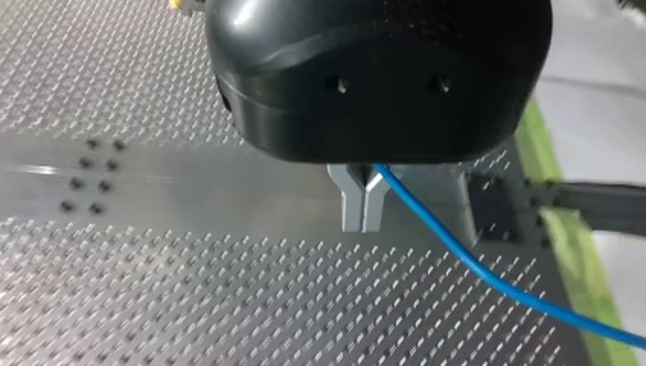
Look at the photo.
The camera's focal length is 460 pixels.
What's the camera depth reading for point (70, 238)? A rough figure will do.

471 mm

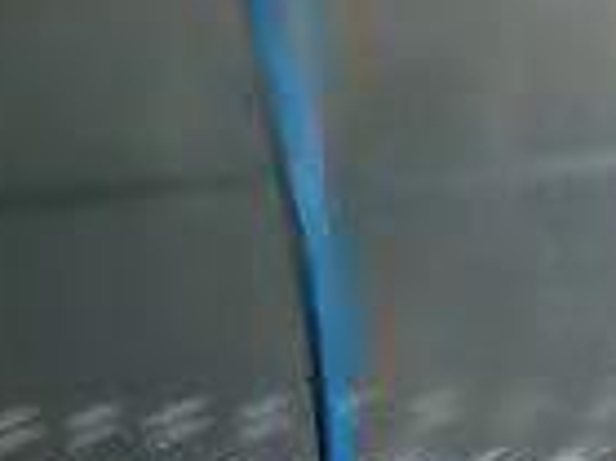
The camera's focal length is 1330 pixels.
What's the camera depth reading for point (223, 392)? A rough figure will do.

301 mm

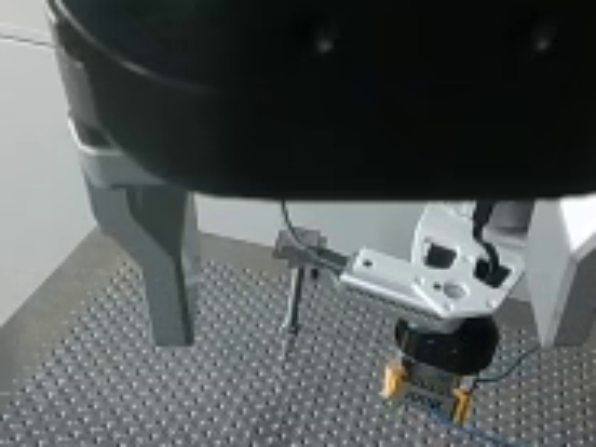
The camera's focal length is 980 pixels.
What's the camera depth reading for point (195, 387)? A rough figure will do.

863 mm

